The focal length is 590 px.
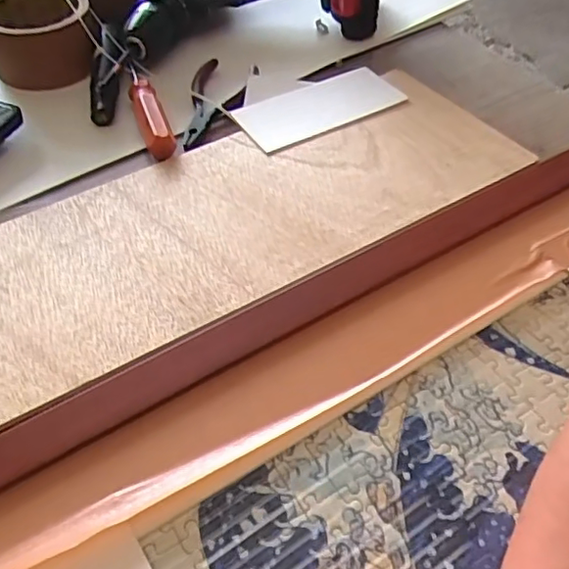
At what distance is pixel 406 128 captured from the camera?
454mm

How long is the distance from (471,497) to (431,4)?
52.6 cm

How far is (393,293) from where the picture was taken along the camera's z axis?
0.343 m

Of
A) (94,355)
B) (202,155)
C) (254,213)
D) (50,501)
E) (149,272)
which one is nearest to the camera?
(50,501)

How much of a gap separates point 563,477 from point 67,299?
0.267m

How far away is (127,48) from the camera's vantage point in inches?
19.58

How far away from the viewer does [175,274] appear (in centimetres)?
35.5

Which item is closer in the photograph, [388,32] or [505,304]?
[505,304]

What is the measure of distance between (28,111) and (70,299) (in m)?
0.222

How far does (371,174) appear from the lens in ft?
1.374

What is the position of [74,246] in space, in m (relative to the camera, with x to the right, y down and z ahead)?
(-0.134, -0.024, 0.369)

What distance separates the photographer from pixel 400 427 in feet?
0.965

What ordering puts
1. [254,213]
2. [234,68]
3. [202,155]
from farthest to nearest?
[234,68] → [202,155] → [254,213]

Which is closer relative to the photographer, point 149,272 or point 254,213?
point 149,272

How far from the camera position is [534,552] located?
207 mm

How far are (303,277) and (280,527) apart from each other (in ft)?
0.477

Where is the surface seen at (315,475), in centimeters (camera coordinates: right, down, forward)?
(1.5, 9.1, 27.6)

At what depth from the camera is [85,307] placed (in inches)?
13.24

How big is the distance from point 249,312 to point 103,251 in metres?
0.109

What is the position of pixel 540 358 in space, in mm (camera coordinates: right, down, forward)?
(137, 40, 325)

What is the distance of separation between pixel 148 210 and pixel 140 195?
0.68 inches

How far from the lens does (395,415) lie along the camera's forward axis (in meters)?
0.299

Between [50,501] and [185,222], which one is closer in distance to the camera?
[50,501]
